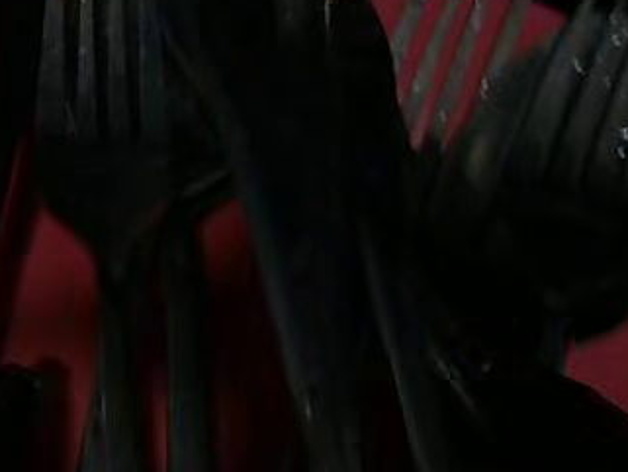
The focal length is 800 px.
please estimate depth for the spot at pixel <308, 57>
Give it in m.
The depth of the spot at pixel <308, 57> is 0.108 meters.
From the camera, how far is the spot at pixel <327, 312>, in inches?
Along the camera's viewing axis, the spot at pixel <327, 312> is 3.6 inches out.
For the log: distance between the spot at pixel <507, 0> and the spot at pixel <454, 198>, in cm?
In the real scene, the spot at pixel <507, 0> and the spot at pixel <454, 198> are separated by 4.4 centimeters, point to point.
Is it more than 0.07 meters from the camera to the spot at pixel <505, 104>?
Yes
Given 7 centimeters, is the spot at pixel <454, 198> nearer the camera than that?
No
